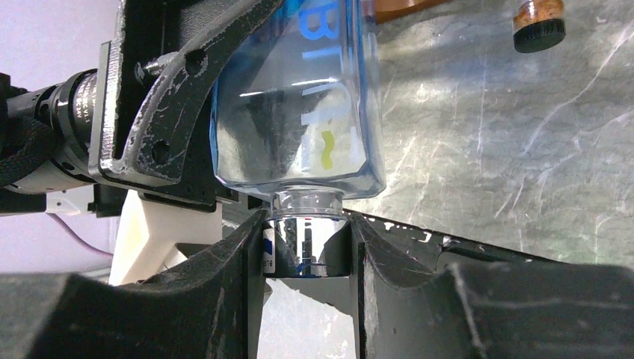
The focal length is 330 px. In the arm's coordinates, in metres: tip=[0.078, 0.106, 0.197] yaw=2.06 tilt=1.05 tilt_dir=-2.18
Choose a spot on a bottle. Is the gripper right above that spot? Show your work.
Bottle: pixel (537, 19)
Spot straight below the gripper: (446, 200)
Error right in the image ≈ 0.079 m
Error up in the image ≈ 0.120 m
Image right, in the arm's axes = (cos(yaw), sin(yaw)) = (cos(2.06), sin(2.06)) = (-0.470, 0.883)
Image up, in the arm's axes = (-sin(yaw), cos(yaw)) = (-0.883, -0.470)
Move = error right × image right + error up × image up = 0.079 × (-0.470, 0.883) + 0.120 × (-0.883, -0.470) = (-0.143, 0.013) m
Target = tip + move = (0.078, 0.106) + (-0.143, 0.013) = (-0.065, 0.119) m
Distance to move = √((-0.143)² + 0.013²) = 0.144 m
Lined up (within 0.02 m)? 0.144 ≥ 0.02, so no
